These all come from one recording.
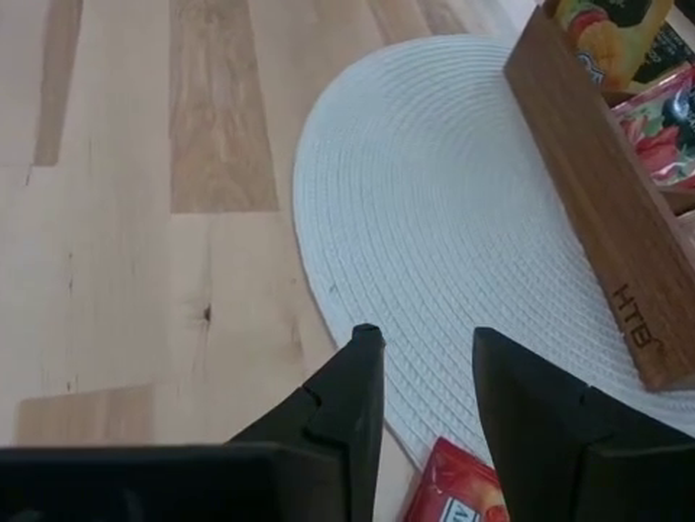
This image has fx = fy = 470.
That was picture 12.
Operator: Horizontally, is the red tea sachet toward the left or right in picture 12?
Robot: right
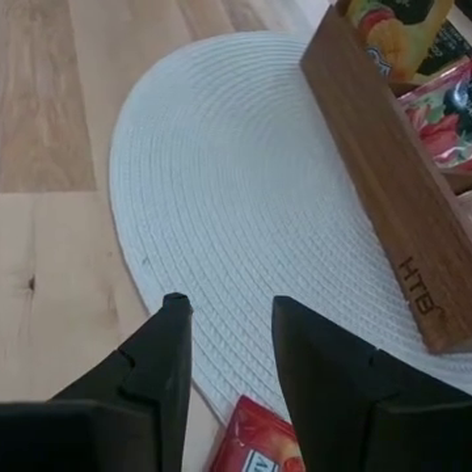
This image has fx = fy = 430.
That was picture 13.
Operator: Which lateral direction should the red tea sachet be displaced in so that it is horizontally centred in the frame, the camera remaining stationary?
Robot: left
